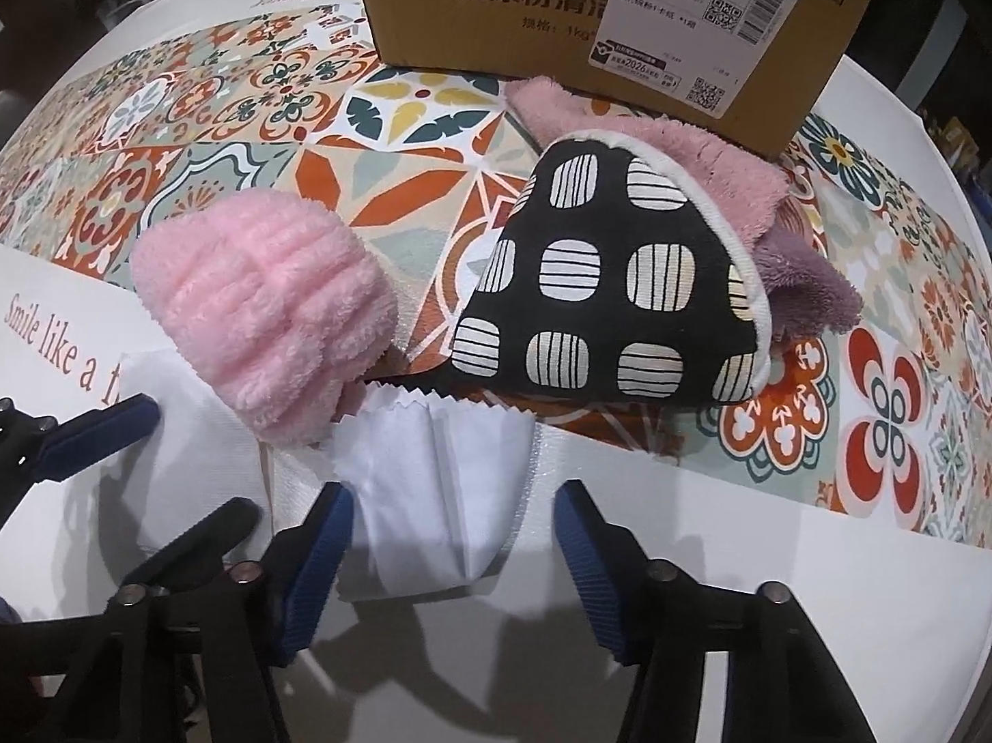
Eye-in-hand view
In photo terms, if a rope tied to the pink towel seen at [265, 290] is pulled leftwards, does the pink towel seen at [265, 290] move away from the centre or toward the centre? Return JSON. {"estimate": "away from the centre"}
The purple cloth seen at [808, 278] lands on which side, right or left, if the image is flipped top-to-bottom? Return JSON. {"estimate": "right"}
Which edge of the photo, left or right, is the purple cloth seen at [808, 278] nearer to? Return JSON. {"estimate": "right"}
